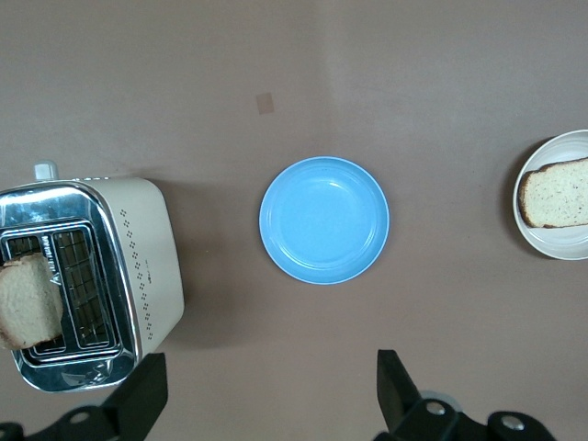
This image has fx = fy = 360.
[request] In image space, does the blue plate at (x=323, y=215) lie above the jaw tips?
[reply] Yes.
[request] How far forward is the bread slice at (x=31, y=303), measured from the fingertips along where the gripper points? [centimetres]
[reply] Roughly 22.3 cm.
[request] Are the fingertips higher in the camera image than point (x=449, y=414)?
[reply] Yes.
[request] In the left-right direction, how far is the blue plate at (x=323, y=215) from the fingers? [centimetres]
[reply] Right 5.2 cm.
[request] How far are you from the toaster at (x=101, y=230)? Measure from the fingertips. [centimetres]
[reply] Roughly 31.0 cm.
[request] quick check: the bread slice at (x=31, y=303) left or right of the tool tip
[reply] Left.
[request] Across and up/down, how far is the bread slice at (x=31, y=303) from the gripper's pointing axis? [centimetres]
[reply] Left 28.4 cm, down 4.5 cm.
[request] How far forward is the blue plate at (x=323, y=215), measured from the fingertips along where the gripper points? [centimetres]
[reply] Roughly 39.9 cm.
